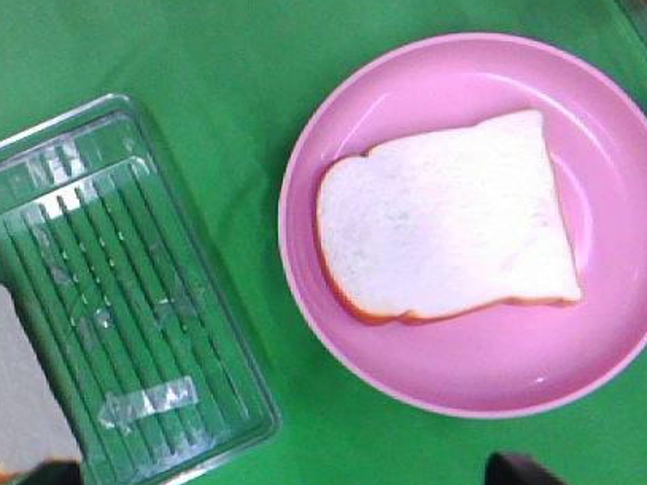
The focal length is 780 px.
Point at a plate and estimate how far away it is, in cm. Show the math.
Location: (499, 361)
Endpoints: (481, 34), (481, 417)
Size in the image = 417 − 34 = 383 px
Actual size ≈ 20.4 cm
Depth = focal length × actual size / size in the image = 780 × 20.4 / 383 = 41.5 cm
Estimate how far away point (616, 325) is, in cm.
41.9
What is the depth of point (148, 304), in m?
0.44
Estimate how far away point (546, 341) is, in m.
0.43
